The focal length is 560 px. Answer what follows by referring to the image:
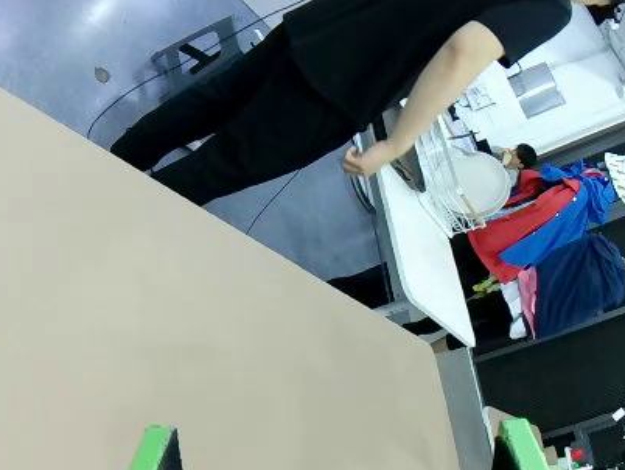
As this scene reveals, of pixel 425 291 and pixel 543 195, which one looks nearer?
pixel 425 291

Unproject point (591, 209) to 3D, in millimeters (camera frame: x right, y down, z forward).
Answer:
(1151, -123, 2143)

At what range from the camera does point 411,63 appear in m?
1.143

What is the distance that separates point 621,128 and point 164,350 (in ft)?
14.972

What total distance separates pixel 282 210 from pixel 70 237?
2243 millimetres

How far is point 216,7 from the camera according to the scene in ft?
10.340

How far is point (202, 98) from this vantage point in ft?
4.744

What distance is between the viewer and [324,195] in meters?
3.223

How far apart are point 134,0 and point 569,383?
4026 mm

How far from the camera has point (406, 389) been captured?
102.6 cm

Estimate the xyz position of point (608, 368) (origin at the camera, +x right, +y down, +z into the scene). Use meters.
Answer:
(2.304, 1.001, 3.886)

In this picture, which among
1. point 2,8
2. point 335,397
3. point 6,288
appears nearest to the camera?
point 6,288

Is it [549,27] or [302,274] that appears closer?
[302,274]

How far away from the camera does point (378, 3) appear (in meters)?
1.116

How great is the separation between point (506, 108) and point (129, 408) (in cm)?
441.1

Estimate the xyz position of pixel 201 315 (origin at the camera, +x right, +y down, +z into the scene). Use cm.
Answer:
(-12.0, 8.5, 59.5)

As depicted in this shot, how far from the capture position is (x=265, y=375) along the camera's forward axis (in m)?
0.653

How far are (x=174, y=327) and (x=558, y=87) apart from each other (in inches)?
174.30

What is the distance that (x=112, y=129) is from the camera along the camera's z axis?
195.0cm

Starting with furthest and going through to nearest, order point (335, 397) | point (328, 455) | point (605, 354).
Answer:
point (605, 354) → point (335, 397) → point (328, 455)

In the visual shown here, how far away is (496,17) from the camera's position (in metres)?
1.006

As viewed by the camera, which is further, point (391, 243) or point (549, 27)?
point (391, 243)

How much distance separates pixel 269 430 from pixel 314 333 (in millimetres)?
205
